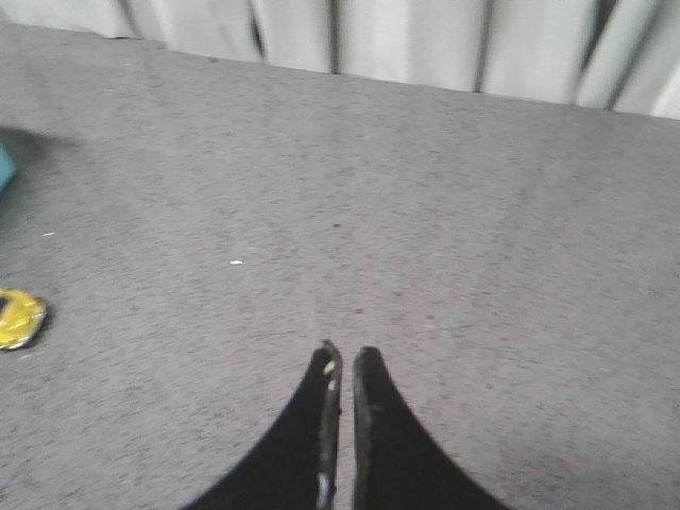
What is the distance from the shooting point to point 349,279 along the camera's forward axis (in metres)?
0.459

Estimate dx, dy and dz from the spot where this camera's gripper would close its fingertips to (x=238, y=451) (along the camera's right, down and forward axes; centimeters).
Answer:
(-7.8, 11.9, 26.4)

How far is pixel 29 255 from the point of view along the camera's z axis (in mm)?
478

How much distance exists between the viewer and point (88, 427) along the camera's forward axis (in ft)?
1.286

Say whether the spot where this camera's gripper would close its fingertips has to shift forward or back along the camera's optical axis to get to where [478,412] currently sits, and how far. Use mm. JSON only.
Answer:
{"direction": "forward", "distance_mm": 278}

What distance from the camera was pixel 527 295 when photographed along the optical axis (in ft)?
1.471

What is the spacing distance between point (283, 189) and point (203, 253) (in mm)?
101

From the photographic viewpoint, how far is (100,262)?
0.473 metres

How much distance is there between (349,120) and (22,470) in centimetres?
42.6

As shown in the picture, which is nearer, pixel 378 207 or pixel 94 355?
pixel 94 355

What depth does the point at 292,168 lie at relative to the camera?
1.748 ft

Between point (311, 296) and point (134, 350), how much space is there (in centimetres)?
15.0

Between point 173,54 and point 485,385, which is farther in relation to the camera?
point 173,54

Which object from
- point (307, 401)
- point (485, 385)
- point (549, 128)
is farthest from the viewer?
point (549, 128)

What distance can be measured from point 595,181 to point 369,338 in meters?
0.281

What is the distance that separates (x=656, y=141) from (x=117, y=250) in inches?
21.57

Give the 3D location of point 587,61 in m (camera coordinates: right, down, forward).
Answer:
(0.252, -0.190, 0.545)

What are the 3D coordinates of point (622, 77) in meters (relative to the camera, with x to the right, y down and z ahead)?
(0.290, -0.174, 0.547)

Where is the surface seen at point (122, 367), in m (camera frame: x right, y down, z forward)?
(-0.177, 0.098, 0.418)

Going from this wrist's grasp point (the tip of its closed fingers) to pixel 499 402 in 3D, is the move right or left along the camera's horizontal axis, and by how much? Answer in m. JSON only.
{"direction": "right", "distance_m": 0.118}

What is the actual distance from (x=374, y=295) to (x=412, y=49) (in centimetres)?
28.2

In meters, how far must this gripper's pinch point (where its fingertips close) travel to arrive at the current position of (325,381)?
0.025

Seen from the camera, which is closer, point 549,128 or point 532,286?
point 532,286

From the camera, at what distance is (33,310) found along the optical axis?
1.403 ft

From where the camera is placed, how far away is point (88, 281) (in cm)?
46.2

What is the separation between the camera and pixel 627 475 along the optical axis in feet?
1.217

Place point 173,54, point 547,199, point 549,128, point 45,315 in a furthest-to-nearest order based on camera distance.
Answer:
point 173,54, point 549,128, point 547,199, point 45,315
